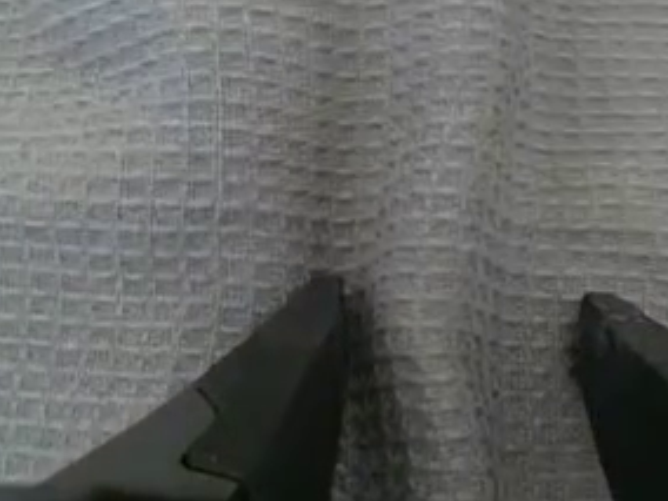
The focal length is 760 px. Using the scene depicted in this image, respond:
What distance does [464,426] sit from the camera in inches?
4.09

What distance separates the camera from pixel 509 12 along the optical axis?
12.0cm

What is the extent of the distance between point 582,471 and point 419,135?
0.175 feet

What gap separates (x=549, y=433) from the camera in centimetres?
10.7

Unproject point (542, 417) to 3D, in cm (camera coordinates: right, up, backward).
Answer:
(3.0, -2.4, -10.8)

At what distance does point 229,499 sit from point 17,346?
0.067 meters

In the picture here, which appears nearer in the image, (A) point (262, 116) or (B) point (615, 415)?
(B) point (615, 415)

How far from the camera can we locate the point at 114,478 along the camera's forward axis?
5.9 cm

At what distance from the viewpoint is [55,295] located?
0.114 m

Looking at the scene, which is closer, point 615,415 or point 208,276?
point 615,415

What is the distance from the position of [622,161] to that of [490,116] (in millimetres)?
22

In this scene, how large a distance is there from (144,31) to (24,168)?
28mm

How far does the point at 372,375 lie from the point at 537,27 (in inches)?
2.47

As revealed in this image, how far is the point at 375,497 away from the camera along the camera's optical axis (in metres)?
0.106

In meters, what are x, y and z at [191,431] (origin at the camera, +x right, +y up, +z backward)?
(-0.012, -0.015, -0.067)

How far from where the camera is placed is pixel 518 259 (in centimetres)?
11.2

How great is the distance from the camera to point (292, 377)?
0.078 metres

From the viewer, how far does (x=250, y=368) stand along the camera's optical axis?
0.263ft

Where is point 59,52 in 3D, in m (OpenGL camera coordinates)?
(-0.045, 0.033, -0.126)

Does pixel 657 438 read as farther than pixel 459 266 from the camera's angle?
No
